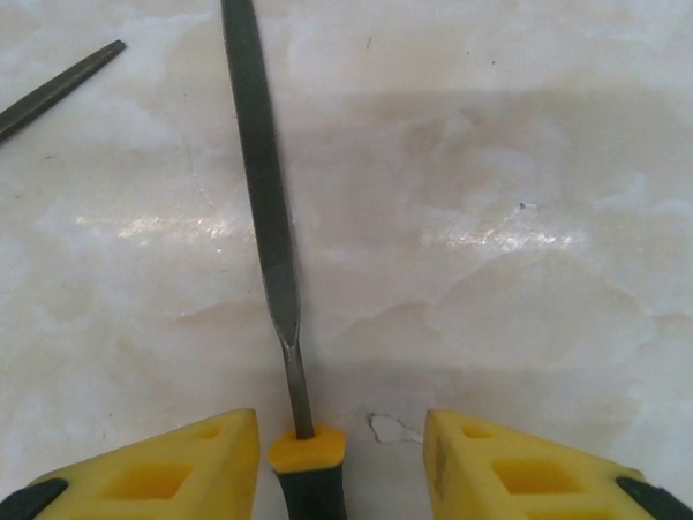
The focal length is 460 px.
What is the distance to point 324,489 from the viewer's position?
0.325ft

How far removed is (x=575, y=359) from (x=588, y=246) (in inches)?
1.01

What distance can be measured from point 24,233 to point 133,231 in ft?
0.084

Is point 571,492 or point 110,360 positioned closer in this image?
point 571,492

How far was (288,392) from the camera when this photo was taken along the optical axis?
10.3 cm

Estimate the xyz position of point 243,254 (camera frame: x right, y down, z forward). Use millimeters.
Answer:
(-23, -1, 102)

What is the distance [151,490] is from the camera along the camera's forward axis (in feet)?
0.233

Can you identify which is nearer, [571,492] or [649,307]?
[571,492]

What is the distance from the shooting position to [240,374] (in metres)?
0.104

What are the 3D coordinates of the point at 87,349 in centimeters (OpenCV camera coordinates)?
(-6.1, 2.1, 10.4)

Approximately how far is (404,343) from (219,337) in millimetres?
42

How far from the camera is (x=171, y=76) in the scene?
98 mm

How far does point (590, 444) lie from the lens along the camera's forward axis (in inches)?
4.12

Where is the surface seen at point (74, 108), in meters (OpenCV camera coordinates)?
(-0.061, -0.034, 0.099)

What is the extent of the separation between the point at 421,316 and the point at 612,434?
0.172 ft

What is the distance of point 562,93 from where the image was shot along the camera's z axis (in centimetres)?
9.8

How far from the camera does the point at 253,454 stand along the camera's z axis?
87 mm

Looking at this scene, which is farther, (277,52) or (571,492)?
(277,52)

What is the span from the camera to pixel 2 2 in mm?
97

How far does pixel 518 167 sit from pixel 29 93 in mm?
109

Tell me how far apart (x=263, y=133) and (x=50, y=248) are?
56 millimetres
